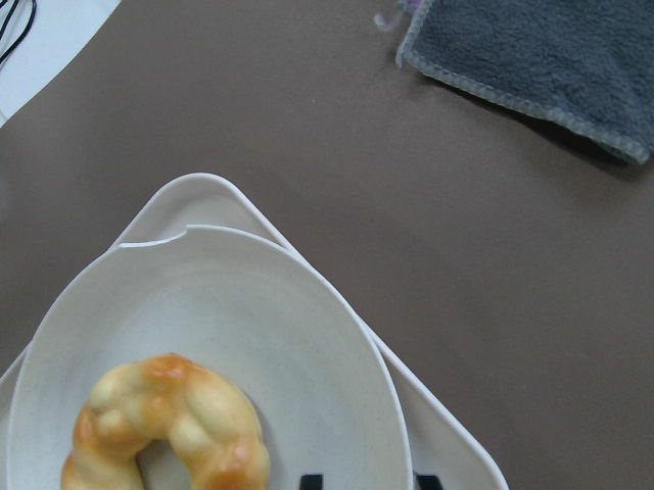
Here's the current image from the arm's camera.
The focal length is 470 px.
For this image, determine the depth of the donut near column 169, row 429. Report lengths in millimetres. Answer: 189 millimetres.
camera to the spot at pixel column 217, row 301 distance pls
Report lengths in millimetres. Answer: Roughly 225 millimetres from the viewpoint.
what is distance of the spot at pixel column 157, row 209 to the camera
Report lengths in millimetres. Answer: It's roughly 255 millimetres from the lens.
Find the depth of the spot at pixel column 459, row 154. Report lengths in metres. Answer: Maybe 0.208 metres.
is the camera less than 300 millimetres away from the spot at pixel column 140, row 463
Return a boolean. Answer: True
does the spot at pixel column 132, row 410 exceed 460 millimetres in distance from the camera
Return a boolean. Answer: False
